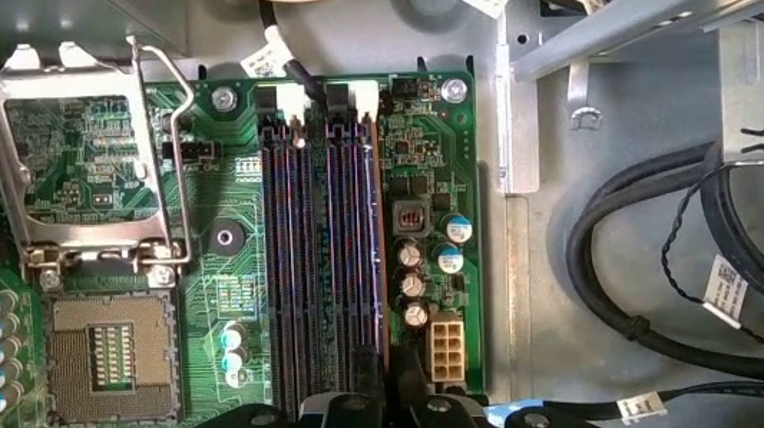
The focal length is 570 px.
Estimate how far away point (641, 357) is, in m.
0.194
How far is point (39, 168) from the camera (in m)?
0.175
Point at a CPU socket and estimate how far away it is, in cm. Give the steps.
Position in the image: (103, 355)
Edges: (51, 359), (177, 355)
Size in the image = sqrt((177 - 51)^2 + (359 - 355)^2) = 126 px
Real size ≈ 4.0 cm
Depth = focal length * real size / size in the image = 570 * 4.0 / 126 = 18.1 cm
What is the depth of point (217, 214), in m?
0.178
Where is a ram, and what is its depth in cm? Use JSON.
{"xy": [374, 241], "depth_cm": 17.0}
